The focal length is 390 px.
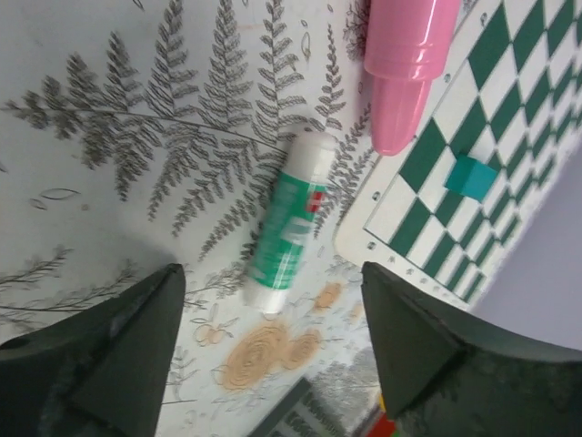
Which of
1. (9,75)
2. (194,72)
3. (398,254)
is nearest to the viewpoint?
(9,75)

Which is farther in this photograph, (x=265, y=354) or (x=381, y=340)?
(x=265, y=354)

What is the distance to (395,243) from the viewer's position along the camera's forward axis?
0.863 ft

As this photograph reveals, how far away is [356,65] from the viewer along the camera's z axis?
16.9 centimetres

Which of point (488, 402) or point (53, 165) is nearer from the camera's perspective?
point (488, 402)

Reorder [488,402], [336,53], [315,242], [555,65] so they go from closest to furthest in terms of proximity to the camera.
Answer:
1. [488,402]
2. [336,53]
3. [315,242]
4. [555,65]

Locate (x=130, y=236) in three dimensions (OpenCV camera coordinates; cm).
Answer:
(-5.4, 0.6, 12.9)

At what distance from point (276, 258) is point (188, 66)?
0.275 ft

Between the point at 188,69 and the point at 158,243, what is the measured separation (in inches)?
2.35

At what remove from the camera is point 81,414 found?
0.07m

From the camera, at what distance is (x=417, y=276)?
0.32 meters

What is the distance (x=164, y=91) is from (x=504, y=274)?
19.82 inches

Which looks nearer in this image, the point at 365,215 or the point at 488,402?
the point at 488,402

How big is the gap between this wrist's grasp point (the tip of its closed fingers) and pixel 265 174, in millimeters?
39

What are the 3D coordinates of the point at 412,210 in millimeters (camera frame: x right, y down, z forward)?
(79, -5, 259)

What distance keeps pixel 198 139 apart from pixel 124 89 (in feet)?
0.10

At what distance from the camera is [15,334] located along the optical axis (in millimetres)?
117

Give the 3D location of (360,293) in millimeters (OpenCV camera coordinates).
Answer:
(46, 50, 264)

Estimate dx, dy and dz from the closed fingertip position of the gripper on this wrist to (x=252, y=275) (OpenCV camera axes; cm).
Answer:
(-1.0, 0.6, 2.7)

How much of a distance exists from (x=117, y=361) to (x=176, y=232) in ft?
0.19

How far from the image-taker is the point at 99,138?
0.360ft

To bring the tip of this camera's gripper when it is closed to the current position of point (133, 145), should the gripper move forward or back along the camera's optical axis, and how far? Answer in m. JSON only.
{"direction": "back", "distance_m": 0.032}

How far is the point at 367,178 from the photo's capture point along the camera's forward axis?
210 millimetres

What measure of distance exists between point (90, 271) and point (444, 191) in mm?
234

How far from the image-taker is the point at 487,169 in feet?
0.92

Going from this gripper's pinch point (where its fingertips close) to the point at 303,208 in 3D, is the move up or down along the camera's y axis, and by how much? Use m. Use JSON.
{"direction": "up", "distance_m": 0.024}

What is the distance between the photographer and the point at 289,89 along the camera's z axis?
0.15m
